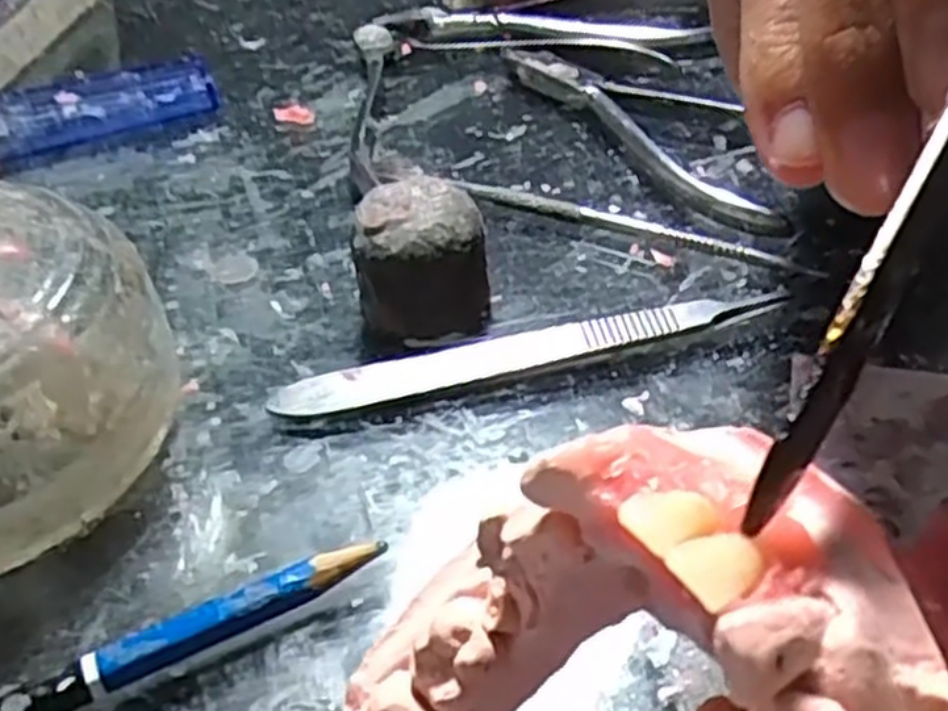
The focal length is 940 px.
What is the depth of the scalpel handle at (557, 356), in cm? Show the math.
Opposite edges: (270, 409), (785, 302)
Physical size ≈ 12.2 cm
Apparent size = sqrt((785 - 270)^2 + (409 - 302)^2) = 526 px
Distance from the camera = focal length * physical size / apparent size = 940 * 12.2 / 526 = 21.8 cm
